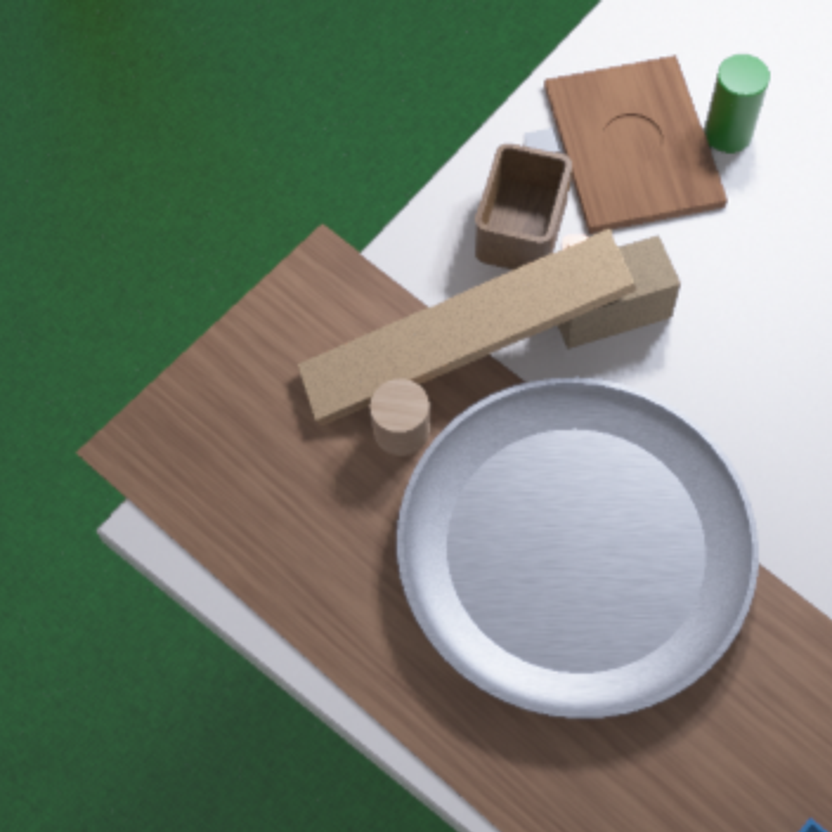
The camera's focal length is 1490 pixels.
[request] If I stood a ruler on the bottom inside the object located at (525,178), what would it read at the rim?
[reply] 4.4 centimetres
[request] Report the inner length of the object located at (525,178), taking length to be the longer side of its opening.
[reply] 7.2 centimetres
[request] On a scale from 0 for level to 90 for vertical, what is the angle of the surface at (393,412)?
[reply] 0 degrees
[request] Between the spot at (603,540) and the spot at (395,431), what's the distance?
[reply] 16.6 centimetres
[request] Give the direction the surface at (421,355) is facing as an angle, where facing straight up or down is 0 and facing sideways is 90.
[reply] 15 degrees
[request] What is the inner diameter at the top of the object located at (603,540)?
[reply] 24.3 centimetres
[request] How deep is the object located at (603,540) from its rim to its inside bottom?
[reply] 1.7 centimetres
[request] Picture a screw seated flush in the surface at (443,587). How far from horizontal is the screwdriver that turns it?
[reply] 73 degrees
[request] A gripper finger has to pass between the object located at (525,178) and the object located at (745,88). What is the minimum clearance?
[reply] 12.5 centimetres
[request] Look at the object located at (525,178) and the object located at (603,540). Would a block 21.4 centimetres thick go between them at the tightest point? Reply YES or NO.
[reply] NO
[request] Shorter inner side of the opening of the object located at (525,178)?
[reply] 5.1 centimetres
